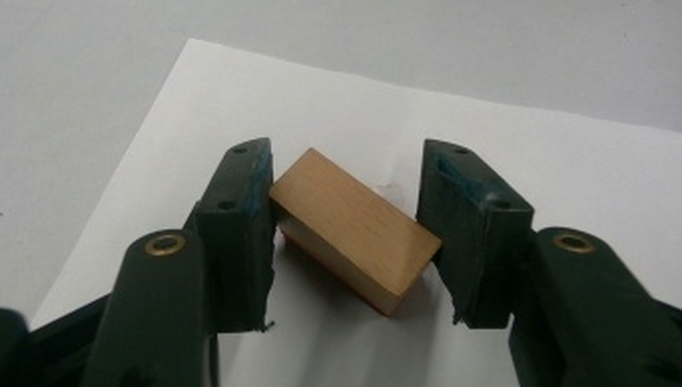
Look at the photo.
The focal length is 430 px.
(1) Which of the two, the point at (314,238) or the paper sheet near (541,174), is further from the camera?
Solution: the paper sheet near (541,174)
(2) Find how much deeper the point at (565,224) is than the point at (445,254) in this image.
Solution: approximately 23 millimetres
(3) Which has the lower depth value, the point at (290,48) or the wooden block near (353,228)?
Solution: the wooden block near (353,228)
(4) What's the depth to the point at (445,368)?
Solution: approximately 98 millimetres
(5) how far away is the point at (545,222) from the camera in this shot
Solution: approximately 113 millimetres
